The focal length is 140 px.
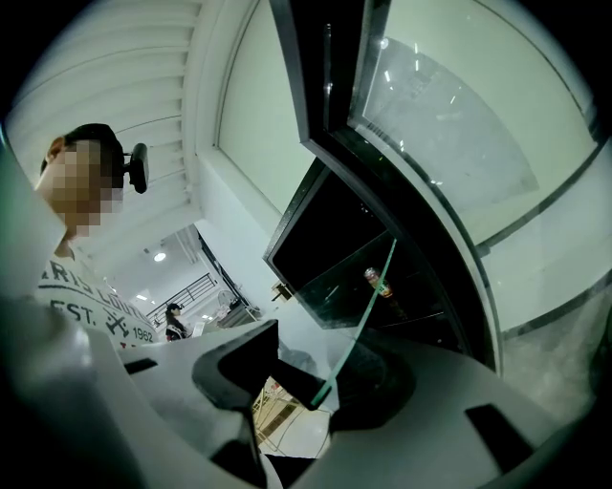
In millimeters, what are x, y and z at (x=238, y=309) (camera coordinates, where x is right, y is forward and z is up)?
(-949, 1823, -904)

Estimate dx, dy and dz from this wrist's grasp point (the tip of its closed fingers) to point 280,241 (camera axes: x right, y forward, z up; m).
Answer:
(-0.051, 0.217, 0.063)

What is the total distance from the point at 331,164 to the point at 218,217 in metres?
1.784

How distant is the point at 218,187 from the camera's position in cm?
118.2

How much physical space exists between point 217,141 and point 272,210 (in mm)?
1038

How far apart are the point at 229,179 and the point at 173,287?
5892 mm

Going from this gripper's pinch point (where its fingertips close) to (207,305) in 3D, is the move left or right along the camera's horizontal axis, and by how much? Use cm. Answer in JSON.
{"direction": "left", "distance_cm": 364.8}

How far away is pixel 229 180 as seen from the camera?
3.591 feet

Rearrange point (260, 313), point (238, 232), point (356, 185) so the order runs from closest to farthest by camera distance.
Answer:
point (356, 185) → point (238, 232) → point (260, 313)

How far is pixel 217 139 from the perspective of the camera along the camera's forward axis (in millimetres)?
1158

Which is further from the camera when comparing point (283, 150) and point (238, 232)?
point (238, 232)

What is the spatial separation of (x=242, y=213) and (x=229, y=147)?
69.0cm

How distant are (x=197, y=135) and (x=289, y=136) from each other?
1.110m

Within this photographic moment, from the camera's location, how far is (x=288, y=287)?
398mm

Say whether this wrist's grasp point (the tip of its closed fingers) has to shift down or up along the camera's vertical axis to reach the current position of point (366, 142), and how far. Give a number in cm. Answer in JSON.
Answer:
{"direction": "up", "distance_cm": 12.7}

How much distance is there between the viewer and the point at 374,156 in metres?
0.090

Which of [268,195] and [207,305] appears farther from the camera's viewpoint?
[207,305]

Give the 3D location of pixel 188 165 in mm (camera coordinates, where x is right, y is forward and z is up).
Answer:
(-1361, 1274, 929)

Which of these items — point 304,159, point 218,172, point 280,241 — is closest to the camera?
point 280,241

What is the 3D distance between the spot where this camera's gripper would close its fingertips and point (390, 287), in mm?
446

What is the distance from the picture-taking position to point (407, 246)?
11.0 centimetres

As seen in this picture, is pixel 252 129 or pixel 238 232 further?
pixel 238 232

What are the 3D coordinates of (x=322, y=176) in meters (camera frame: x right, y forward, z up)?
(0.023, 0.188, 0.096)

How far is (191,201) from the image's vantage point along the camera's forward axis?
5.686 feet

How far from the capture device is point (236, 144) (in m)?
1.042

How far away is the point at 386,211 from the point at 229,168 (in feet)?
4.814

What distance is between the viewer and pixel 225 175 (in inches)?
43.54
